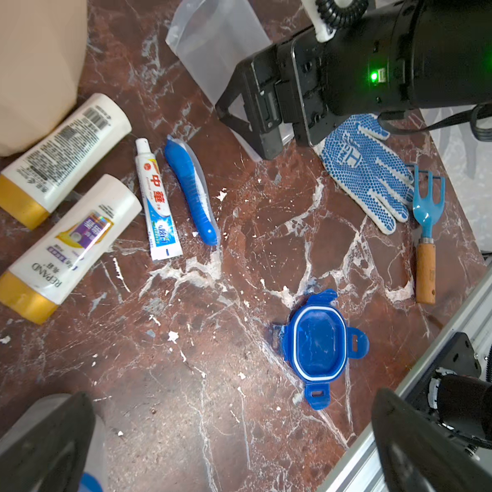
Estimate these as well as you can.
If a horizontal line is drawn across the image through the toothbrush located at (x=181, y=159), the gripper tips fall below it.
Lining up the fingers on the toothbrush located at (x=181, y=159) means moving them 47mm left and 38mm up.
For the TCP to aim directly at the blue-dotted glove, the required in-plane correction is 181mm right and 9mm up.
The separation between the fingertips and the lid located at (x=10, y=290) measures 188mm.
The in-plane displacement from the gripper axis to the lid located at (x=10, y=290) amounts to 156mm left and 27mm down.
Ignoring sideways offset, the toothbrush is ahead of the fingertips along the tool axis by 214mm.
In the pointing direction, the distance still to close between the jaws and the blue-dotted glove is 321mm.
